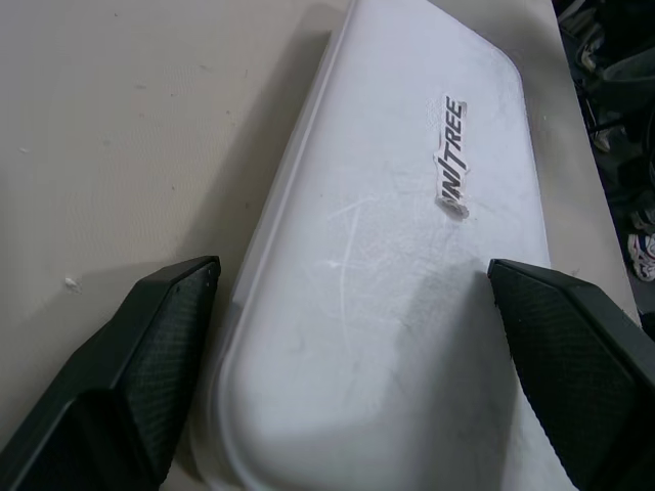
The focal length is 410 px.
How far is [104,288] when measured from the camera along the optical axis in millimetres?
91

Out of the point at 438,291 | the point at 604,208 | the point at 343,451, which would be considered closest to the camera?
the point at 343,451

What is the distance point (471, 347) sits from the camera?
0.09 m

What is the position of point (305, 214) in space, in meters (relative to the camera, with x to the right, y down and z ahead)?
(-0.005, -0.007, 0.090)

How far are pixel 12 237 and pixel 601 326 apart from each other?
0.378 feet

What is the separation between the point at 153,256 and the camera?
3.91 inches

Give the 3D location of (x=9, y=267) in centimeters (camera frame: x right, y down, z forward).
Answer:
(-6.7, 0.4, 8.4)

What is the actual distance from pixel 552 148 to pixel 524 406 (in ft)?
0.63

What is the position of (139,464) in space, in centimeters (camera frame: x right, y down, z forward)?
(-2.9, 3.4, 6.2)

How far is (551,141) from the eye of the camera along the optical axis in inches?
9.33

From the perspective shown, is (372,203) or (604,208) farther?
(604,208)

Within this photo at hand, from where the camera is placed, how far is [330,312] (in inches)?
3.16

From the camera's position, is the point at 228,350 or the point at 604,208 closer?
the point at 228,350

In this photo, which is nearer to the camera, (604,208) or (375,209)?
(375,209)

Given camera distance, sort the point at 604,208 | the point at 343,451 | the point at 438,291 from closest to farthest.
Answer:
the point at 343,451 < the point at 438,291 < the point at 604,208

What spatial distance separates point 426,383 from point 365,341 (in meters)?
0.02

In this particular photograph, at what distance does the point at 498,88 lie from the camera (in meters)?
0.15

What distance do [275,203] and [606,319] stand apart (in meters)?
0.07

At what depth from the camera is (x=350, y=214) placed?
3.68 inches

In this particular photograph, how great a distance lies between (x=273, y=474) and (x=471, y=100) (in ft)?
0.42

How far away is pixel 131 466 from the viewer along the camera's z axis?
0.205 feet

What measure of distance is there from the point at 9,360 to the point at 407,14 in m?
0.16

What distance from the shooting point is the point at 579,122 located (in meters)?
0.27
